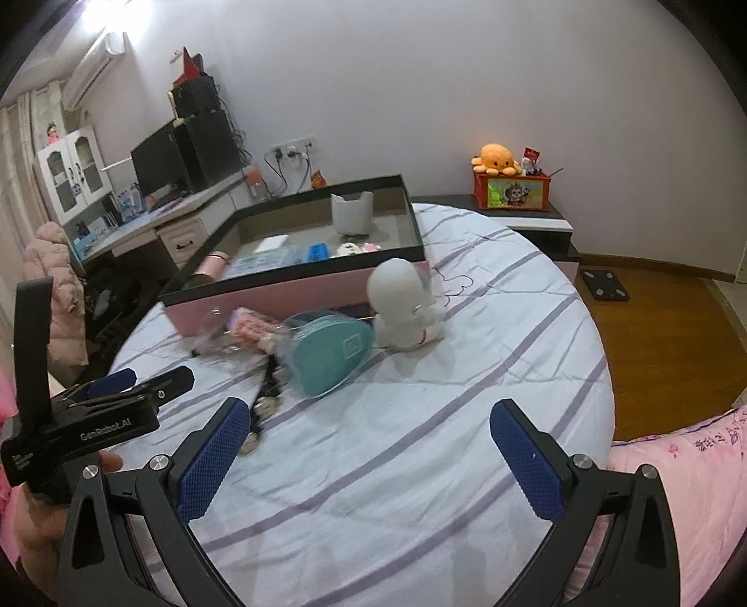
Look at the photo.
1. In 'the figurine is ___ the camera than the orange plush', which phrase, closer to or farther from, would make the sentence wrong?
farther from
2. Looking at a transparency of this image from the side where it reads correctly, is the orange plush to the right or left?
right
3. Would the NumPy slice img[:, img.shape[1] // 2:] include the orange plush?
yes
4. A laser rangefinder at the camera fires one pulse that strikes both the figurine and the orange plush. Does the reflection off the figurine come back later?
no
